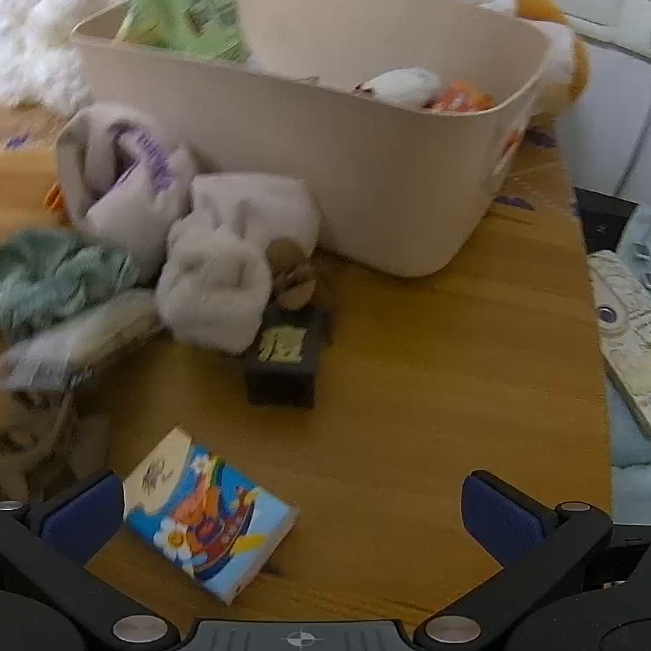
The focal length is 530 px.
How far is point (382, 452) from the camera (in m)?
0.231
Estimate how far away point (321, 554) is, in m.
0.205
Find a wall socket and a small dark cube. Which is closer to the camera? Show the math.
Wall socket: at (616, 3), depth ≈ 32.4 cm
Small dark cube: at (281, 362), depth ≈ 22.5 cm
Depths: 22.5 < 32.4
Answer: small dark cube
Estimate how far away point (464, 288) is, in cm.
28.6
